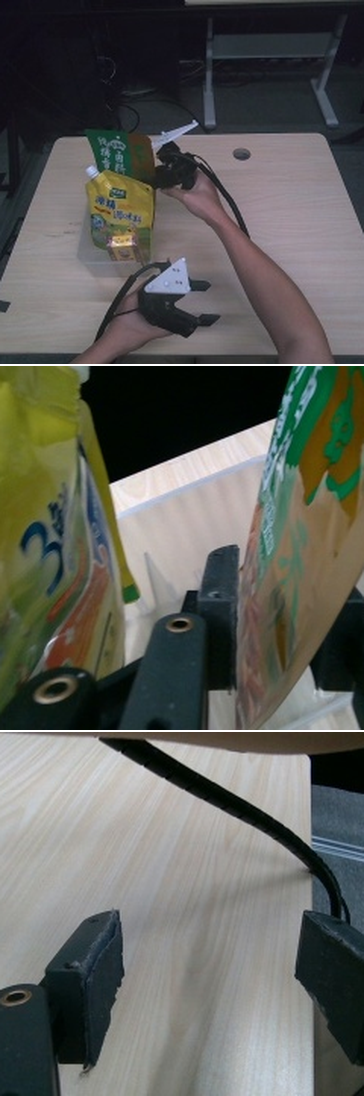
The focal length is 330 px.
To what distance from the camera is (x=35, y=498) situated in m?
0.098

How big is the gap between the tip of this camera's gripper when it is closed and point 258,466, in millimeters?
130

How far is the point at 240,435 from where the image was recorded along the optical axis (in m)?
0.399

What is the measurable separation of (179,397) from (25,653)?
0.808 metres

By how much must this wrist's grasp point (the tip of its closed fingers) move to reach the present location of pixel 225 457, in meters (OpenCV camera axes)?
(0.024, -0.111, 0.269)

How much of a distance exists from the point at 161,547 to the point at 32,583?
14.4 cm

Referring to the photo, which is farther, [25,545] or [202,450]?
[202,450]

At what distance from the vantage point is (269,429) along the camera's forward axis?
1.277ft

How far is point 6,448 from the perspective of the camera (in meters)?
0.086

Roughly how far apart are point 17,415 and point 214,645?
0.251ft

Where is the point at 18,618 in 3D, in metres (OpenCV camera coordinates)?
(-0.044, 0.019, 0.098)

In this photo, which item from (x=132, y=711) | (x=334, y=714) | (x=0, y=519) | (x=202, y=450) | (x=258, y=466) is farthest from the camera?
(x=202, y=450)

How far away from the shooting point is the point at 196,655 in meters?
0.065

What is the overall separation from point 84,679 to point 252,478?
189 mm

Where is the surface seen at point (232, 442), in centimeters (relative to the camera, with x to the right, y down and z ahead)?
(6.2, -12.7, 39.3)

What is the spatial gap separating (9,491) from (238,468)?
6.27 inches

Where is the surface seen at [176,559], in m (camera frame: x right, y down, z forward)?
(-0.003, 0.009, 0.253)

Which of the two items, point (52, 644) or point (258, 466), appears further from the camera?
point (258, 466)

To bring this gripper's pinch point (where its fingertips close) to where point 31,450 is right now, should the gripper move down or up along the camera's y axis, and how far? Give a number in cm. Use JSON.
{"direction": "up", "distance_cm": 3.3}

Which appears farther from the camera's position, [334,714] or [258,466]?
[258,466]

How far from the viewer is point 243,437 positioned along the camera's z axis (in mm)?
393

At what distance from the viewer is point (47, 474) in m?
0.103

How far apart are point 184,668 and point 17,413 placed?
0.076m

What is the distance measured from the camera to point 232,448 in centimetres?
38.6

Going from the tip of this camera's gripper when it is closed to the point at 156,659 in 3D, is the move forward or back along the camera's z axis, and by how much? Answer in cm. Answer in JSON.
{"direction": "back", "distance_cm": 4.5}

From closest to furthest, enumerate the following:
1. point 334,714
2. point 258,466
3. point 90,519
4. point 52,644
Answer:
point 52,644 → point 90,519 → point 334,714 → point 258,466

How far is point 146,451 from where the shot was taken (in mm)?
851
